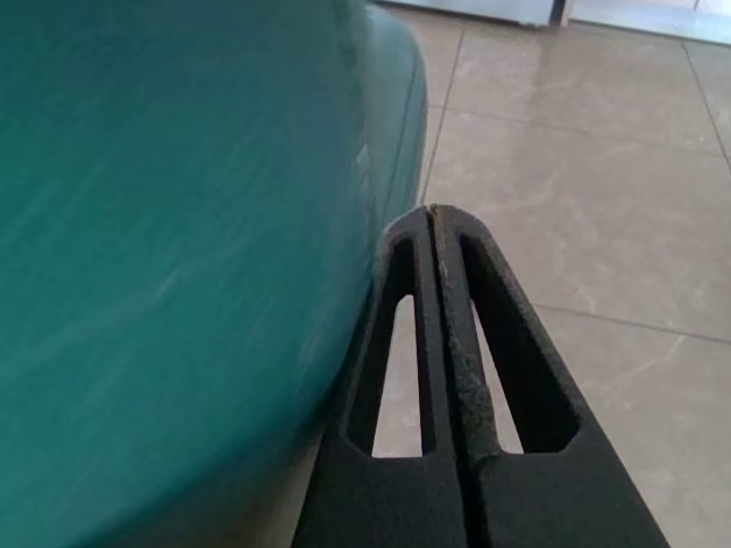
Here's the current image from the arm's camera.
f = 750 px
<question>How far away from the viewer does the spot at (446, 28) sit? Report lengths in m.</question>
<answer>1.963 m</answer>
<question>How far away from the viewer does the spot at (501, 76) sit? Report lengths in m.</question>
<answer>1.775 m</answer>
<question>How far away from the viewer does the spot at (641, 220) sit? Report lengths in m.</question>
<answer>1.366 m</answer>
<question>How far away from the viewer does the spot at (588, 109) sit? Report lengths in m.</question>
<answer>1.684 m</answer>
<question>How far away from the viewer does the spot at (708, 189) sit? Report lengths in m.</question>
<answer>1.469 m</answer>
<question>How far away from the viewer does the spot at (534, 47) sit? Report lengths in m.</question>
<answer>1.924 m</answer>
